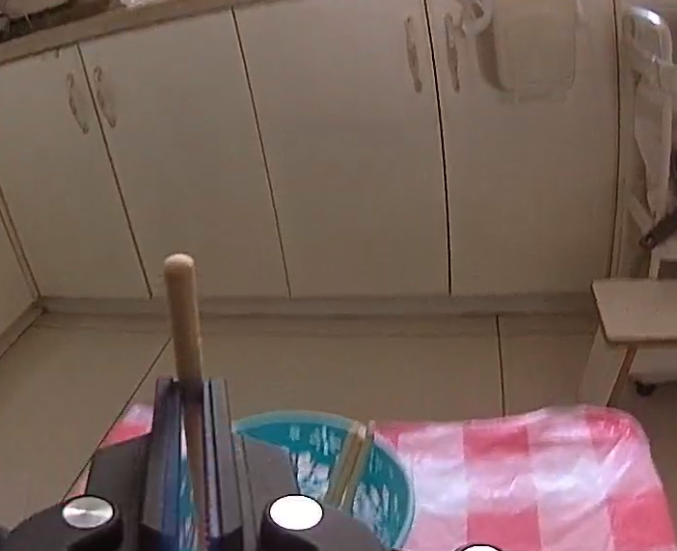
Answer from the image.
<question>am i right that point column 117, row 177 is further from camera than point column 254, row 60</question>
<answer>Yep</answer>
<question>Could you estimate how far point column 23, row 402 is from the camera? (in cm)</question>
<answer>About 126 centimetres</answer>
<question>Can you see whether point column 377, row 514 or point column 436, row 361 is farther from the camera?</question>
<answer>Point column 436, row 361</answer>
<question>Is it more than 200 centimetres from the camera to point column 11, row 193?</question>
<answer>Nope</answer>
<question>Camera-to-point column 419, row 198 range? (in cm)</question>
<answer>About 121 centimetres</answer>
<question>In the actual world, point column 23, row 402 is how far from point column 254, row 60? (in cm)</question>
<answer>About 96 centimetres</answer>
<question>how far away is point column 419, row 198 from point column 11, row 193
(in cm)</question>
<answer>About 103 centimetres</answer>
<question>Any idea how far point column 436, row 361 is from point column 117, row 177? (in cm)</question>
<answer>About 83 centimetres</answer>
